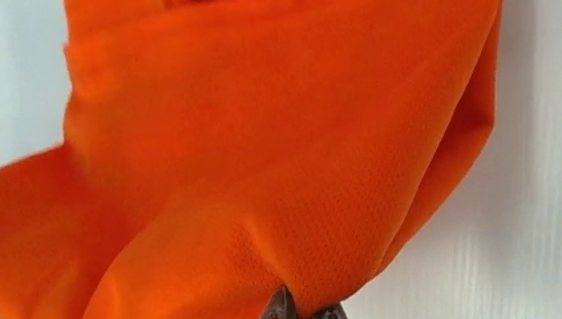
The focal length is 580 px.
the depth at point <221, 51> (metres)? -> roughly 0.260 metres
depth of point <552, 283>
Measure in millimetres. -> roughly 210 millimetres
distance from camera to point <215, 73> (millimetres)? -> roughly 260 millimetres
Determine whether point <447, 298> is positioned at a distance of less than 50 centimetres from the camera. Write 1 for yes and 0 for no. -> 1
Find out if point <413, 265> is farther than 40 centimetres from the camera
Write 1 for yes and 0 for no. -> 0
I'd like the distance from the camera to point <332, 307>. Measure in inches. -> roughly 4.9 inches
